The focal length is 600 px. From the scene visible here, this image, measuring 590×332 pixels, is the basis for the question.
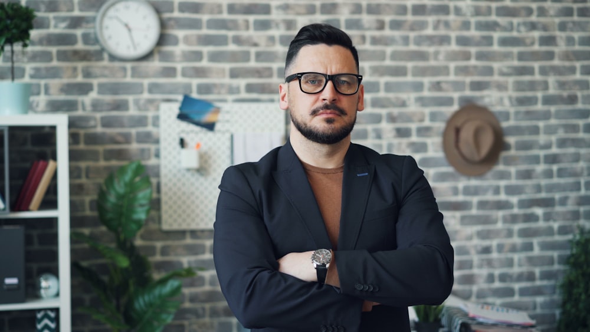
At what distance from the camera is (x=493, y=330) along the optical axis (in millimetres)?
2635

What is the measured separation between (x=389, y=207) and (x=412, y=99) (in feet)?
6.17

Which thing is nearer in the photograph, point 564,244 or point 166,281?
point 166,281

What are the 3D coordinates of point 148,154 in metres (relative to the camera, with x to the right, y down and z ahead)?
(-0.78, -0.06, 3.18)

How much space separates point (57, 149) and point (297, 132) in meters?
1.54

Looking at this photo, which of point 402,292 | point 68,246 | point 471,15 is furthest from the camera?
point 471,15

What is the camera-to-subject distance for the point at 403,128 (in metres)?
3.41

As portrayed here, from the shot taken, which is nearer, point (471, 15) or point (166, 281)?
point (166, 281)

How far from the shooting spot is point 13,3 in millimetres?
2783

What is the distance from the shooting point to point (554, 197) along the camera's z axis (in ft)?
11.8

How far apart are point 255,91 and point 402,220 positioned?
1.75 m

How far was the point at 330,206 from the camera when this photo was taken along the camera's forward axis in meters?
1.66

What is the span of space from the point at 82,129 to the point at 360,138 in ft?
4.92

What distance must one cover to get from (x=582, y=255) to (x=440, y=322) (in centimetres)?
137

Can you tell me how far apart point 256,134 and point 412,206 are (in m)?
1.67

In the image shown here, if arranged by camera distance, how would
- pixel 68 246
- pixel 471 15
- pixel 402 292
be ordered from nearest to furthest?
pixel 402 292 < pixel 68 246 < pixel 471 15

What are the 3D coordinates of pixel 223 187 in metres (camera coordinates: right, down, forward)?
(-0.20, 0.06, 1.69)

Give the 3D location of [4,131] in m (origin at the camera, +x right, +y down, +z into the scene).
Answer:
(-1.33, -0.16, 2.72)

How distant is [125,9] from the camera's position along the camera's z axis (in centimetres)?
310

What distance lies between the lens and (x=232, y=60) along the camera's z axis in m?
3.24

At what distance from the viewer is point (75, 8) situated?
3.08 m

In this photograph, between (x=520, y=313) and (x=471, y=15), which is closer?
(x=520, y=313)

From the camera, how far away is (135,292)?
2.91 m
